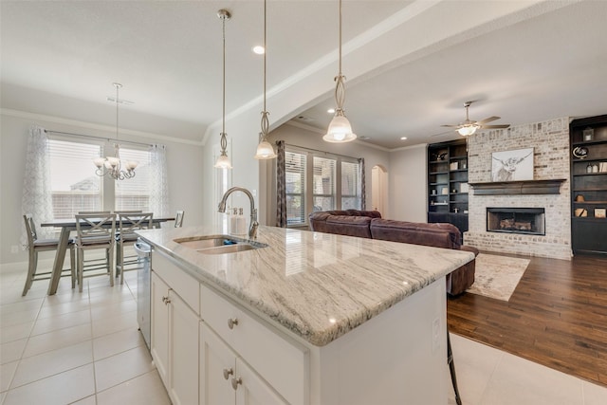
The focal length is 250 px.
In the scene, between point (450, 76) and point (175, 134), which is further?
point (175, 134)

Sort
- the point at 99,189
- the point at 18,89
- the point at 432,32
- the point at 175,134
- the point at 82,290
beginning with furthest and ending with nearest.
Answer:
the point at 175,134 → the point at 99,189 → the point at 18,89 → the point at 82,290 → the point at 432,32

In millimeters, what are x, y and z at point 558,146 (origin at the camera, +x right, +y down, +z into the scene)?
(5423, -1192, 5250)

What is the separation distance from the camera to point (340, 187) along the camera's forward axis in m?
6.48

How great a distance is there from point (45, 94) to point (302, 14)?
4.53m

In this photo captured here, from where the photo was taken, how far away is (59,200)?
456 cm

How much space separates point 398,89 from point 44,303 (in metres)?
5.48

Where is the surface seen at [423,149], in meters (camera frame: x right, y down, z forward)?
(3.66, -1.62, 7.53)

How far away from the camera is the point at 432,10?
2.17m

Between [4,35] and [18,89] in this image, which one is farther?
[18,89]

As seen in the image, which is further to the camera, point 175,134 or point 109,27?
point 175,134

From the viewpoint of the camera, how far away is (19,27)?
2533 millimetres

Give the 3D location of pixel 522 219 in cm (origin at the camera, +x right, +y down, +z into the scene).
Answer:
(518, 40, 584)

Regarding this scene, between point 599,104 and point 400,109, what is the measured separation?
348 cm

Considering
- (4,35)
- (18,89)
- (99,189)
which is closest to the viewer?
(4,35)

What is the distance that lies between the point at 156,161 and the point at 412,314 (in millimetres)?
6083

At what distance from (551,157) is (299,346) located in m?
7.26

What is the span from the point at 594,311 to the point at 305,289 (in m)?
3.69

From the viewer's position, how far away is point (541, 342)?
2.08m

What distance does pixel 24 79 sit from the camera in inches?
142

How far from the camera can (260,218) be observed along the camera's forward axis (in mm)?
4531

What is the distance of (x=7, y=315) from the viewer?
2.55 m

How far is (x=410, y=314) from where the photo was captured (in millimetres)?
935
